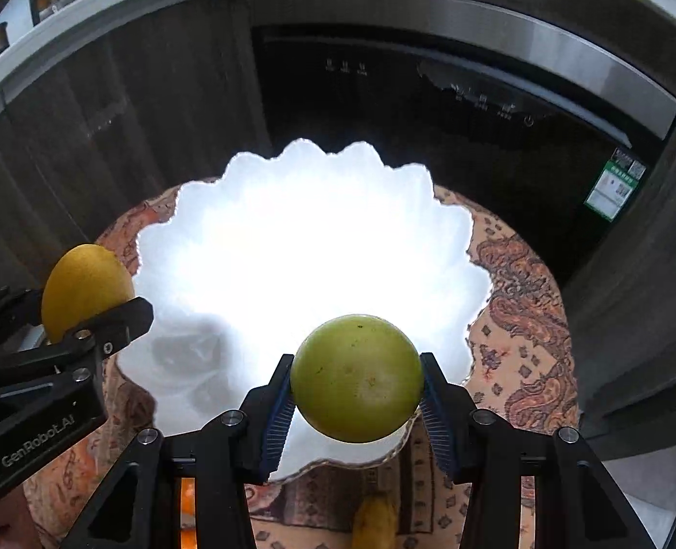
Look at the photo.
Q: Find out if the green round fruit near (357,377) is farther than 2 in from the camera
Write 1 for yes and 0 for no.
A: 1
Q: Which is at a greater distance from the camera, the banana near (372,535) or the surface at (476,95)? Answer in a sentence.
A: Comparing how far the banana near (372,535) and the surface at (476,95) are from the camera, the farther is the surface at (476,95).
Q: The surface at (210,197) — depth? Answer in a sentence.
A: The camera is separated from the surface at (210,197) by 10.6 in.
Q: Please tell me the depth of the surface at (321,201) as seen from the camera. Answer in a sentence.
A: Measured from the camera, the surface at (321,201) is 11.3 in away.
Q: What distance separates the surface at (335,324) from the camera? Answer in a sentence.
A: From the lens, the surface at (335,324) is about 3.9 in away.
